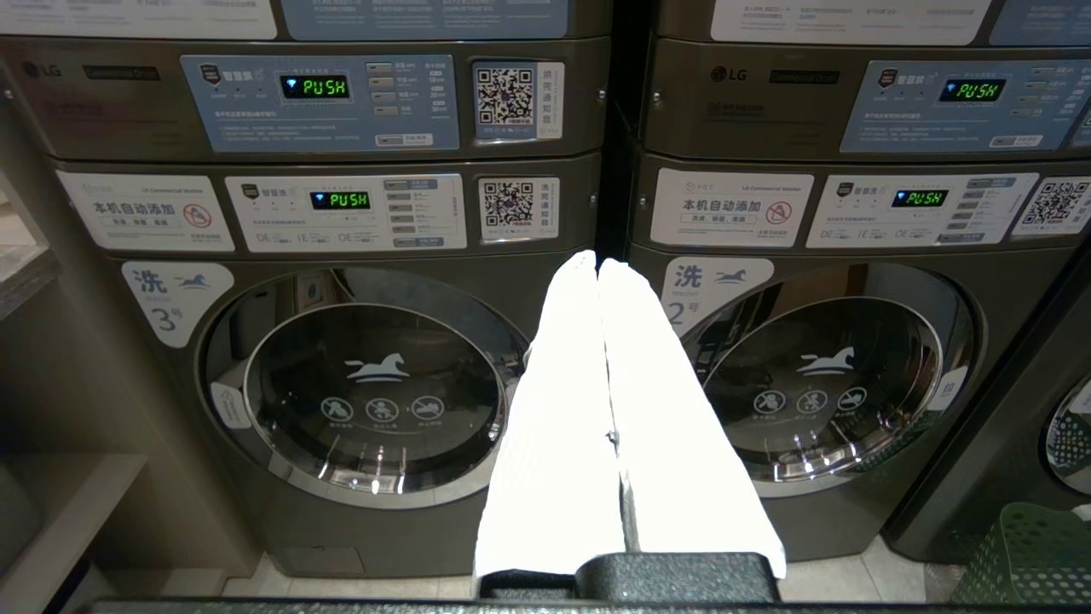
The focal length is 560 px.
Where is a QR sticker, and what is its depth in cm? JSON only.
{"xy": [505, 83], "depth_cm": 61.4}
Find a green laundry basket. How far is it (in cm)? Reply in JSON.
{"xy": [1032, 559], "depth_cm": 103.4}
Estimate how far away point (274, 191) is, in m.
0.671
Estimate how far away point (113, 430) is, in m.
0.959
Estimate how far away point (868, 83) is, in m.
0.617
